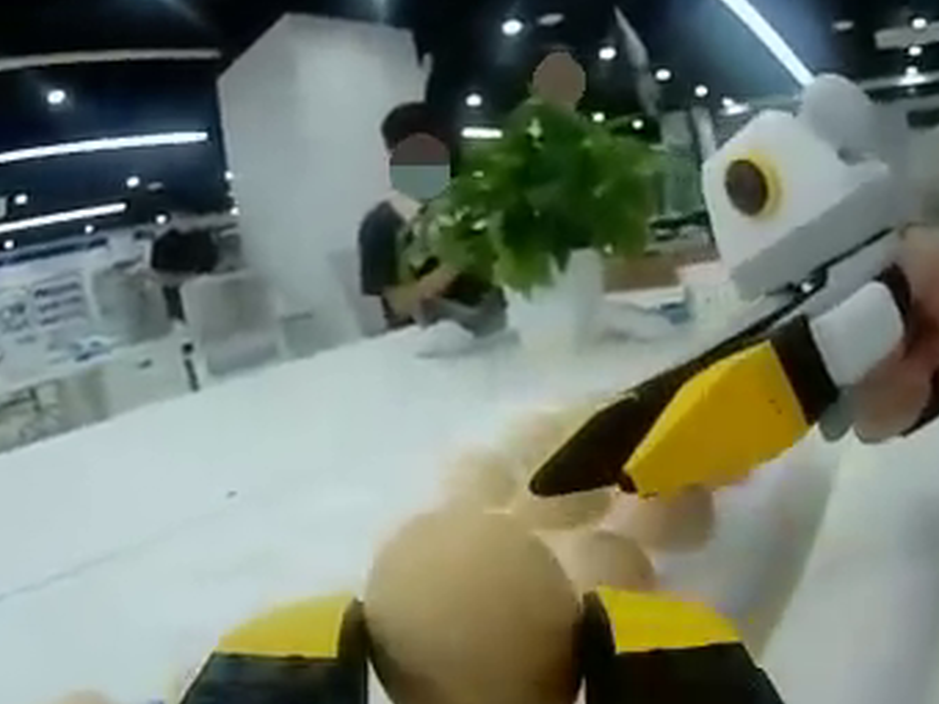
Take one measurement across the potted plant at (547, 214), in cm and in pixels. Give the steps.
Physical size ≈ 23.3 cm
Endpoints: (462, 158), (604, 253)
Size in the image = √((604 - 462)² + (253 - 158)²) = 171 px
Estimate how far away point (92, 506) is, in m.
0.45
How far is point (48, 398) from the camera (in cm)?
266.0
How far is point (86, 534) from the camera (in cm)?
38.0
